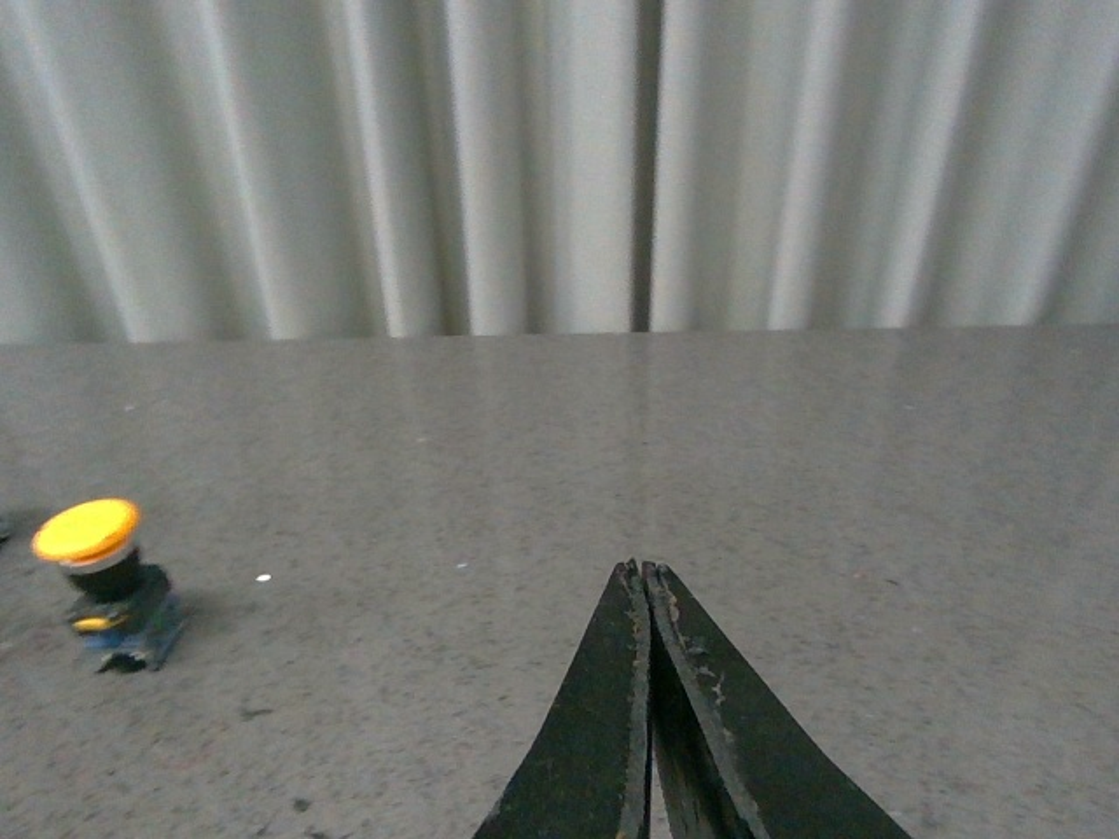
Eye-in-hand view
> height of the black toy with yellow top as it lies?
0.077 m
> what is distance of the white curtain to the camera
0.646 m
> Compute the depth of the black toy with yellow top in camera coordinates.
0.308 m
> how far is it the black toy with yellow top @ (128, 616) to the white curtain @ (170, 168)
0.501 m
